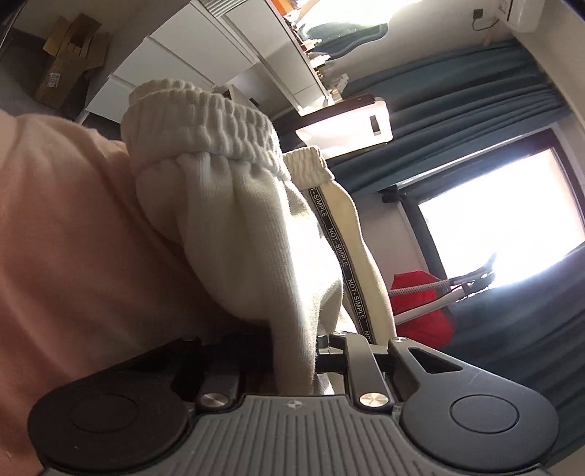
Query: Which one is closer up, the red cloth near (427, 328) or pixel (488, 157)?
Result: The red cloth near (427, 328)
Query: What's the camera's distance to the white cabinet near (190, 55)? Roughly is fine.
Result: Approx. 0.6 m
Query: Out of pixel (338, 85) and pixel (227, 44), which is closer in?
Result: Pixel (227, 44)
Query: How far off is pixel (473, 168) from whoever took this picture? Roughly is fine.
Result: Approx. 1.5 m
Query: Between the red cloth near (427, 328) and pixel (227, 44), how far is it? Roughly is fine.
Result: Approx. 1.4 m
